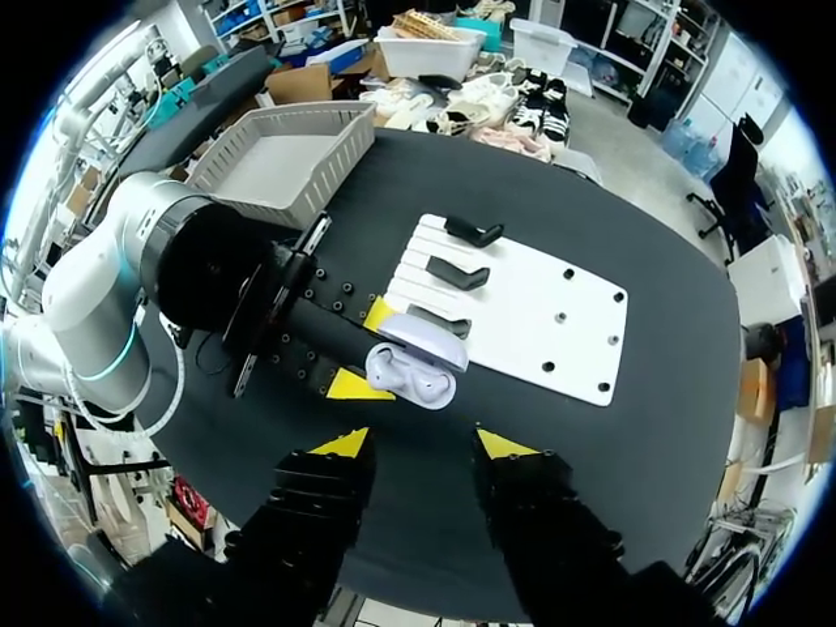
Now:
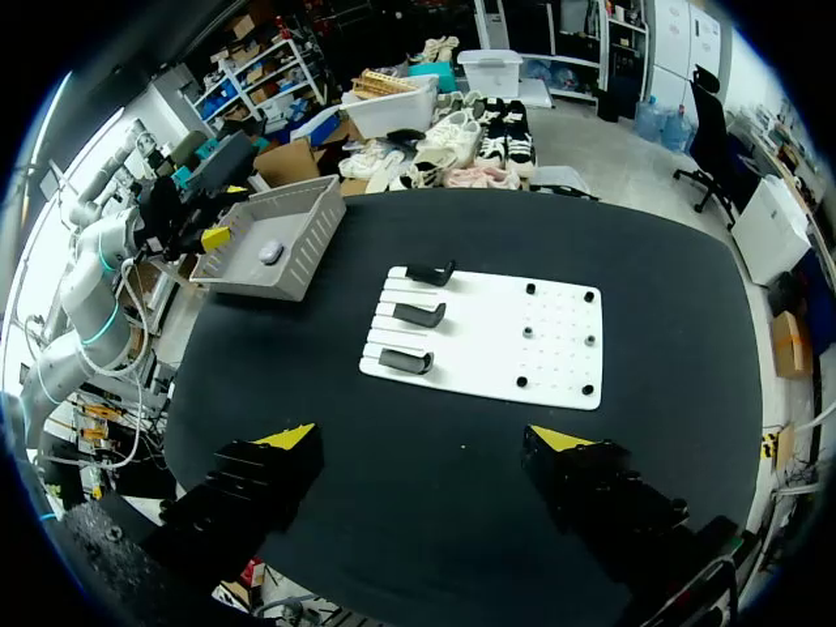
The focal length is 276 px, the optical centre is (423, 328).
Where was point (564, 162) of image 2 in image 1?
[584, 150]
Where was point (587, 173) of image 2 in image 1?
[603, 166]
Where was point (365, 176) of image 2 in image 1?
[386, 112]
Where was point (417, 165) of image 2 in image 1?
[449, 113]
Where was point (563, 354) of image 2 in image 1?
[588, 347]
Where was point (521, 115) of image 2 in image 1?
[561, 95]
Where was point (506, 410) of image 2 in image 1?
[529, 393]
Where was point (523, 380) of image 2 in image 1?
[550, 365]
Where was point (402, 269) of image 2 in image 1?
[440, 220]
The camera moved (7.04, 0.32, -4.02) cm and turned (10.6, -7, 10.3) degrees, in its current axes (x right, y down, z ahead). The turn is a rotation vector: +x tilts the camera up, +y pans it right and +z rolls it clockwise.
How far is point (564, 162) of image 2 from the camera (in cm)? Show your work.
Same point in image 1: (584, 150)
Lens distortion: too large to triangulate
Depth ≈ 148.8 cm
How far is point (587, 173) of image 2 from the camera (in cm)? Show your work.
Same point in image 1: (603, 166)
Lens distortion: too large to triangulate
Depth ≈ 141.2 cm
